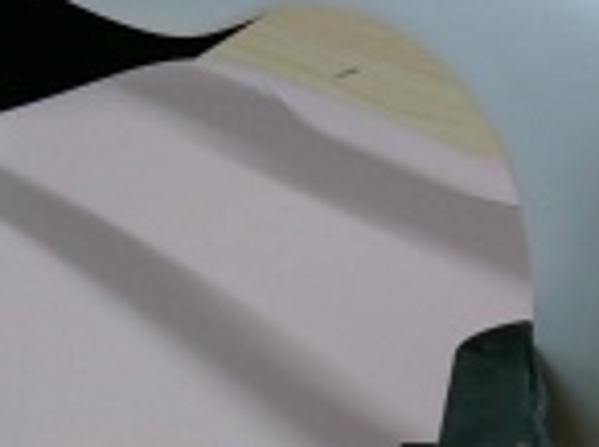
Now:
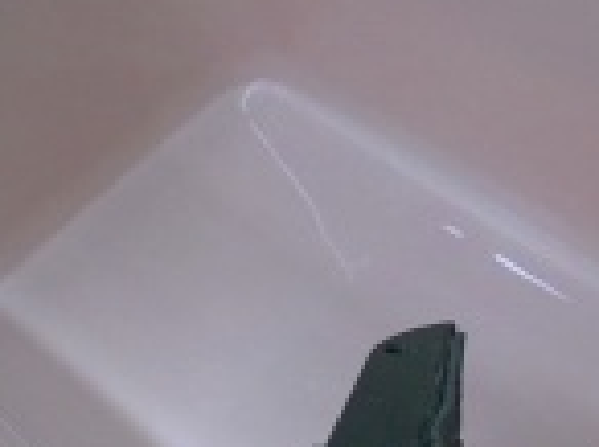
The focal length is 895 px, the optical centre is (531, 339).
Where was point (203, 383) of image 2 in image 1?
out of view
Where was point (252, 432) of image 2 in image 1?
out of view
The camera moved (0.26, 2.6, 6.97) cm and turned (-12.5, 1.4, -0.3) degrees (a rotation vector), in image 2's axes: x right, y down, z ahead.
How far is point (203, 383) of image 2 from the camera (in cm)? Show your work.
Same point in image 1: out of view, so can't triangulate
Depth by eye ≈ 23.7 cm
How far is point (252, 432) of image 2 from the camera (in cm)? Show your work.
Same point in image 1: out of view, so can't triangulate
Depth by eye ≈ 22.9 cm
